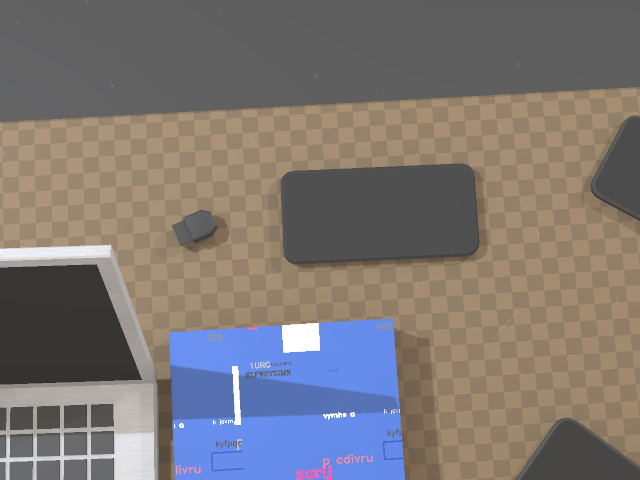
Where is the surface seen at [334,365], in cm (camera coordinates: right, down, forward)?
(1.0, 8.8, 81.0)

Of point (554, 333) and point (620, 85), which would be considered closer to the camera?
point (554, 333)

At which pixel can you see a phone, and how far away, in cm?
(379, 213), 84.9 cm

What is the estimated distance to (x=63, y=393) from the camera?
82.1cm

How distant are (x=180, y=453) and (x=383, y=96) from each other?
102.5 centimetres

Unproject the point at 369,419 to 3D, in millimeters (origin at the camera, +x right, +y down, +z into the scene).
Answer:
(34, 125, 803)

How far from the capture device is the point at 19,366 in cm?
78.5

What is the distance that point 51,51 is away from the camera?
5.734 feet

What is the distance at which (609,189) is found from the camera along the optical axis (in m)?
0.853

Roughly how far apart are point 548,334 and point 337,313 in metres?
0.155

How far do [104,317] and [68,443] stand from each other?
5.56 inches

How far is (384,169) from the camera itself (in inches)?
33.66

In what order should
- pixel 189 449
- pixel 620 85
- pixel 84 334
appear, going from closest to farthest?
pixel 84 334, pixel 189 449, pixel 620 85

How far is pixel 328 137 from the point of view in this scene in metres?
0.868

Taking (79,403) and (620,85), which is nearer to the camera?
(79,403)

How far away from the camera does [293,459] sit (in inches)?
31.43

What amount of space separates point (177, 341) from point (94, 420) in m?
0.082

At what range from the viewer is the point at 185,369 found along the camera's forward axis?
2.654ft
